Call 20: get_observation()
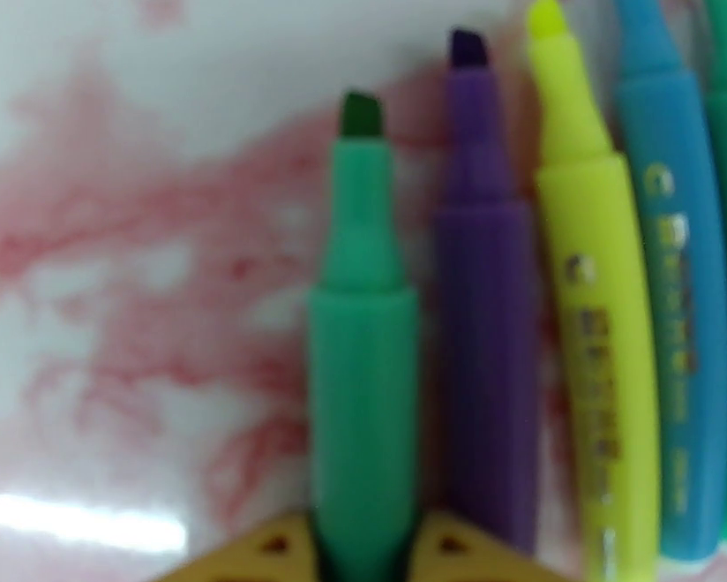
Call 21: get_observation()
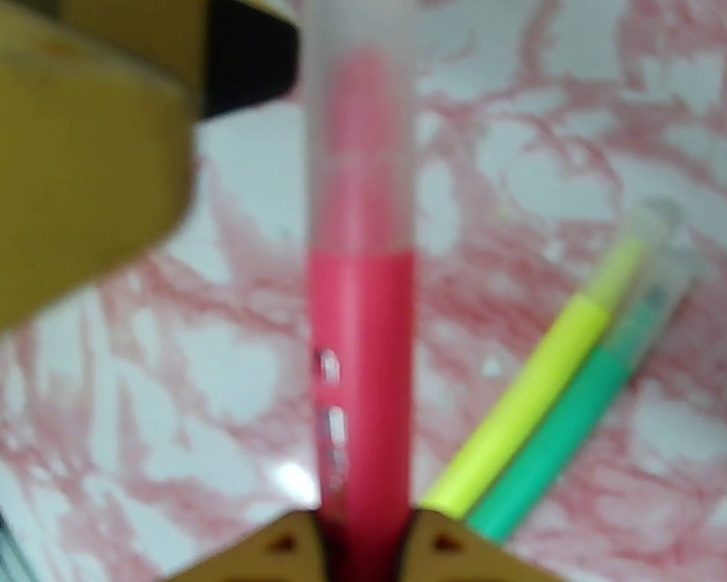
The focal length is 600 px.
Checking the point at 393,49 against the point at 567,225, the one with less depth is the point at 393,49.
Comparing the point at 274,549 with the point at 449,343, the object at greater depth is the point at 449,343.
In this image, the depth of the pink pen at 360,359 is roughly 7.5 cm.
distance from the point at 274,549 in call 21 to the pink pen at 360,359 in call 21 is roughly 3.2 cm
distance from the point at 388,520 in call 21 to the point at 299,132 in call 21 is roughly 20.3 cm
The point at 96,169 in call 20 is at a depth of 8.5 cm.
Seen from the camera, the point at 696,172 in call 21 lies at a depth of 17.4 cm.
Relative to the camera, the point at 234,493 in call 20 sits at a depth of 9.6 cm.
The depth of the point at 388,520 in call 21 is 8.1 cm.
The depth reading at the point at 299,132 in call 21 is 25.3 cm.
